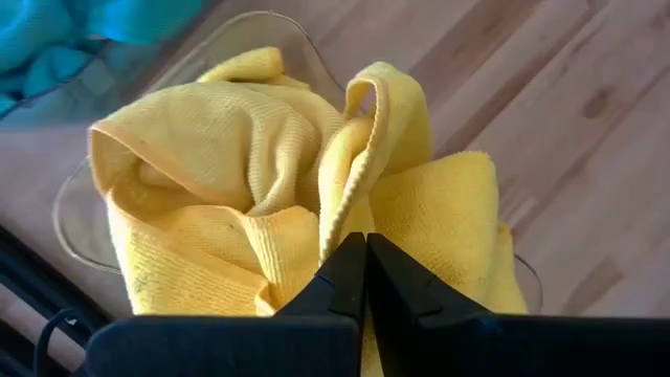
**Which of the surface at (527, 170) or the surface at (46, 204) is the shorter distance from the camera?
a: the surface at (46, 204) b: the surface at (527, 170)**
a

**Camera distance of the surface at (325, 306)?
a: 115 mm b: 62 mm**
b

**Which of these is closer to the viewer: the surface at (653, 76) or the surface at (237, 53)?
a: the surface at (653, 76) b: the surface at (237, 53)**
b

